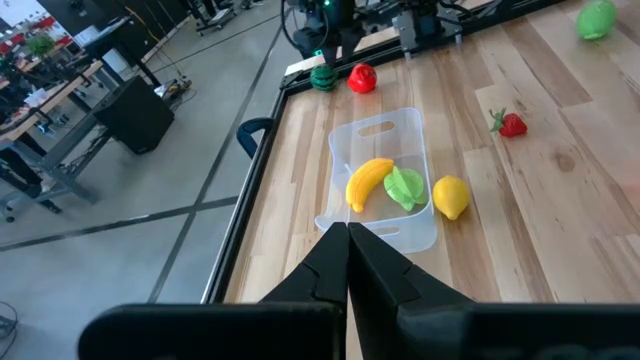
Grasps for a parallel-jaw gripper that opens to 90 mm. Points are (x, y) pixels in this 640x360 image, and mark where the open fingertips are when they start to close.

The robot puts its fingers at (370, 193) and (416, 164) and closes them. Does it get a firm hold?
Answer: No

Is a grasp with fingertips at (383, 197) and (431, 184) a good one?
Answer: Yes

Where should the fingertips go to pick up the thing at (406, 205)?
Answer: [[382, 199], [432, 182]]

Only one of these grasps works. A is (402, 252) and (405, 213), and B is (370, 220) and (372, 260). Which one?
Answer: A

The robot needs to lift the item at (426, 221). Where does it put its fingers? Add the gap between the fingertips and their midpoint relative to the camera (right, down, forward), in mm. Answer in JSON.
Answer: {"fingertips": [[371, 228], [441, 218]], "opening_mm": 90, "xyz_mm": [106, 53, 418]}

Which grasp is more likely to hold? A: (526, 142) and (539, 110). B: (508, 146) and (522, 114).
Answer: B

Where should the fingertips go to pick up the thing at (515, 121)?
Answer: [[492, 118], [532, 138]]

